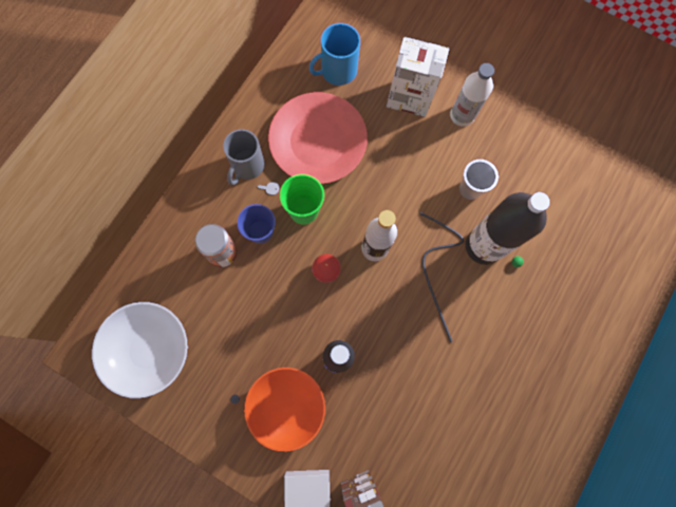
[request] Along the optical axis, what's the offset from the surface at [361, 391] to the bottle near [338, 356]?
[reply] -21.2 centimetres
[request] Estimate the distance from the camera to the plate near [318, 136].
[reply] 122.2 centimetres
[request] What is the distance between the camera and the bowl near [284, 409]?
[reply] 108.3 centimetres
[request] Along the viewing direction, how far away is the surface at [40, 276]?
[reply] 116.4 centimetres
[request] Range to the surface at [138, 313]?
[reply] 110.0 centimetres
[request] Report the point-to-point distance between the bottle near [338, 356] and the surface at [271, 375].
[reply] 23.9 centimetres
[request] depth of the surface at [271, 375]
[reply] 106.8 centimetres
